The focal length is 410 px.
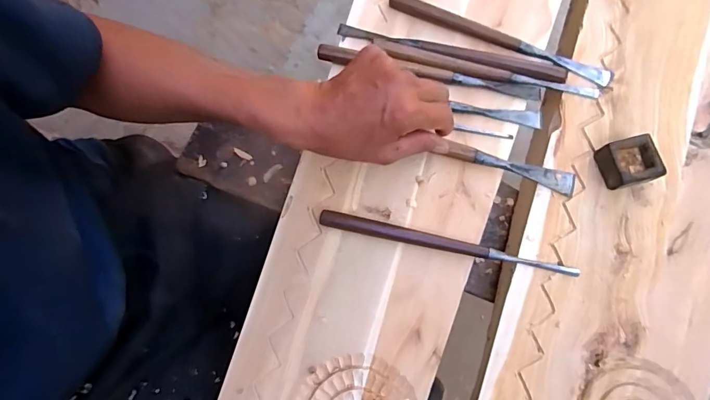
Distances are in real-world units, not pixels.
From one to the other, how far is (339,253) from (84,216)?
0.233m

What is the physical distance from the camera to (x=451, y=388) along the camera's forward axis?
0.940 m

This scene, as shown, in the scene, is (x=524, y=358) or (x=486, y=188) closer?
(x=524, y=358)

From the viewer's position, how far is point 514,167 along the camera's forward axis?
1.425ft

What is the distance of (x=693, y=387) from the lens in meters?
0.386

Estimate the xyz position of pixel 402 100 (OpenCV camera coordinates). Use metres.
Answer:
(0.039, -0.081, 0.334)

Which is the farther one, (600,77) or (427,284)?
(600,77)

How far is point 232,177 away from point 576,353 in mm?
423

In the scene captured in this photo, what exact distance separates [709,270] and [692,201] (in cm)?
7.1

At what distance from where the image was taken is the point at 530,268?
415 millimetres

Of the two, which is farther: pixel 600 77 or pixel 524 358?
pixel 600 77

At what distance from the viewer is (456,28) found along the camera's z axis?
484mm

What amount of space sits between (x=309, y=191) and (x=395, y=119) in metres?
0.146

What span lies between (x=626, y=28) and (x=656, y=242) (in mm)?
247

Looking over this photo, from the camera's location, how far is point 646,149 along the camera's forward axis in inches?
16.42

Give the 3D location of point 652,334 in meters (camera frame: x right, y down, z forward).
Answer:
(0.285, 0.129, 0.395)

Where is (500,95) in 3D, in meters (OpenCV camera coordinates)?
(0.165, -0.118, 0.468)

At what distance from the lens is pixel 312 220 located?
0.435 metres

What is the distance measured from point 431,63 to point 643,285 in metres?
0.314

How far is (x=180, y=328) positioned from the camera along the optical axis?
451mm

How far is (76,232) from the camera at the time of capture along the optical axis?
0.325 meters
